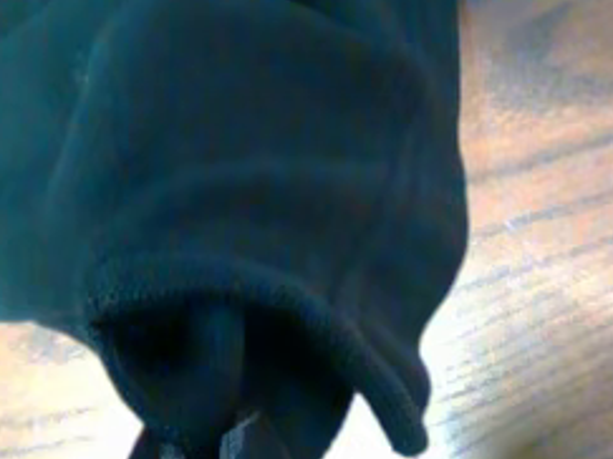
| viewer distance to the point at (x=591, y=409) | 32.8 cm. |
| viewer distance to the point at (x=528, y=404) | 33.2 cm. |
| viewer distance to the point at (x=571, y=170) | 33.0 cm. |
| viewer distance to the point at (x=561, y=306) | 33.0 cm. |
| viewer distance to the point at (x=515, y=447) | 33.2 cm. |
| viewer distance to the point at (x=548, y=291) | 33.1 cm. |
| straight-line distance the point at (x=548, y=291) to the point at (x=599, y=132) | 6.4 cm. |
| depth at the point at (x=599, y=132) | 32.9 cm. |
